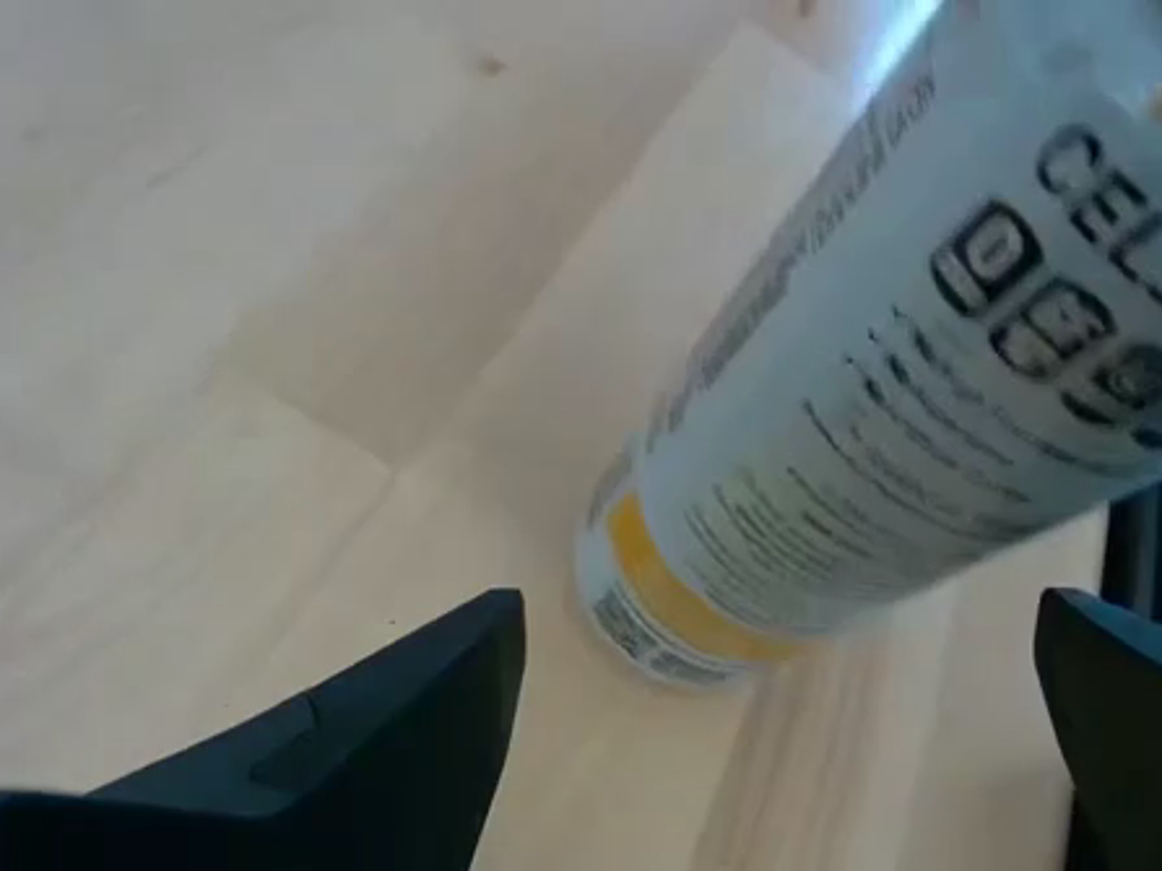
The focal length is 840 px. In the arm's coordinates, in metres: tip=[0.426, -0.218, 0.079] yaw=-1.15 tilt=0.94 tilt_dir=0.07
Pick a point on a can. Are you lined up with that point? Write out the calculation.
Can: pixel (1158, 211)
Spot straight below the gripper: (574, 743)
Offset right in the picture ≈ -0.001 m
Offset up in the picture ≈ 0.013 m
Picture right, in the arm's axes = (cos(yaw), sin(yaw)) = (cos(-1.15), sin(-1.15)) = (0.408, -0.913)
Picture up, in the arm's axes = (-sin(yaw), cos(yaw)) = (0.913, 0.408)
Move = offset right × picture right + offset up × picture up = -0.001 × (0.408, -0.913) + 0.013 × (0.913, 0.408) = (0.011, 0.006) m
New position = tip + move = (0.426, -0.218) + (0.011, 0.006) = (0.437, -0.212) m
Distance to move = √(0.011² + 0.006²) = 0.013 m
Lined up (within 0.02 m)? 0.013 < 0.02, so yes
